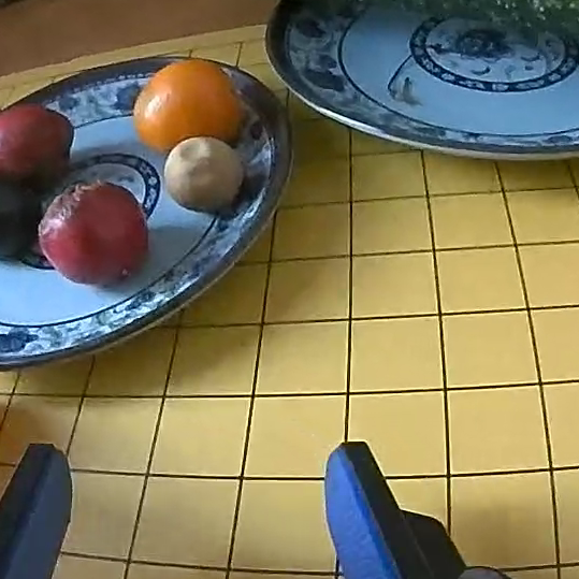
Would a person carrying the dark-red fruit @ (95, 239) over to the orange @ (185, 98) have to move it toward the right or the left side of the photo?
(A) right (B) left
(A)
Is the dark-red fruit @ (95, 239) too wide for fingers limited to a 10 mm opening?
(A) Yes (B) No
(A)
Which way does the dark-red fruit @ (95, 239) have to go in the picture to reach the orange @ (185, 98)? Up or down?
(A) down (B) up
(B)
